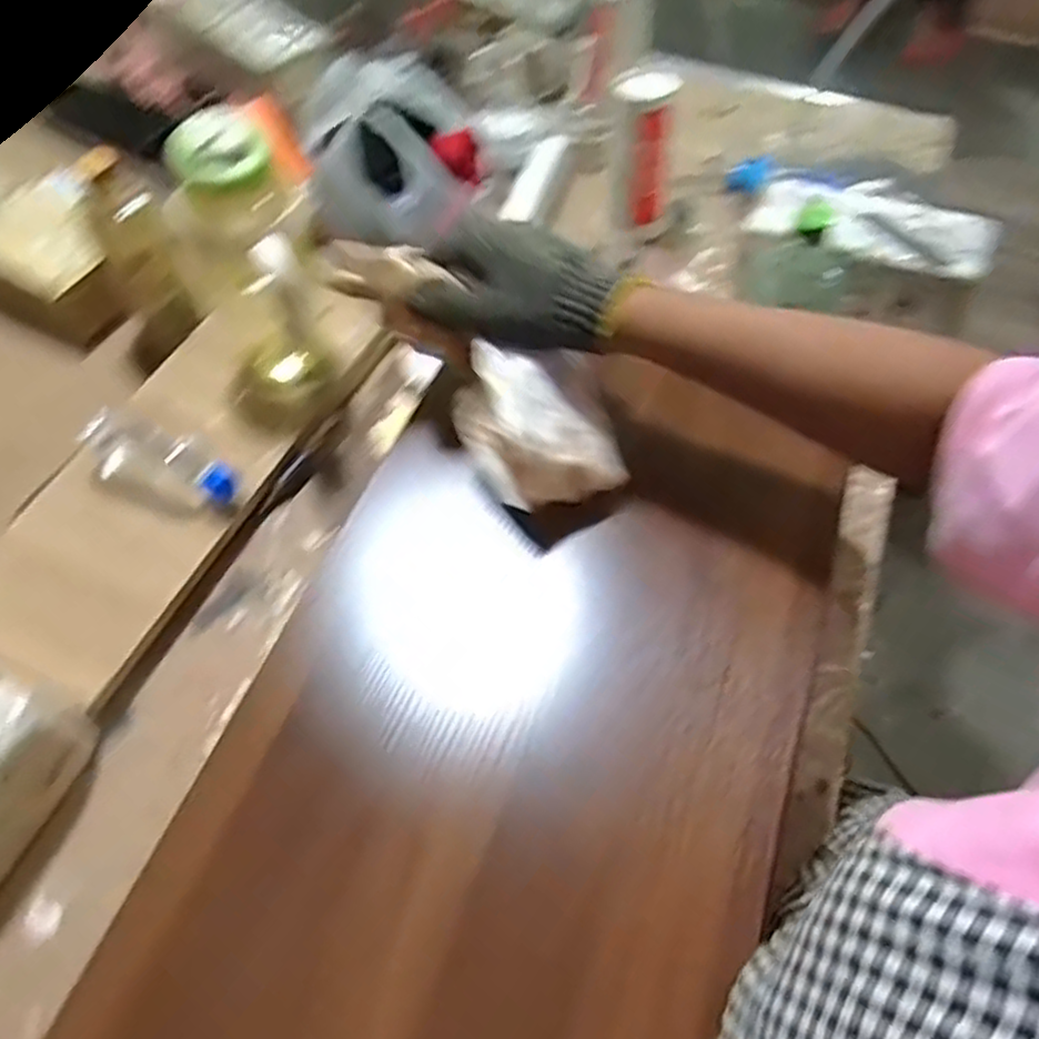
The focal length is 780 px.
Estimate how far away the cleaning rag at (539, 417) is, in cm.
52.3
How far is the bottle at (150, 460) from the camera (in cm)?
70.1
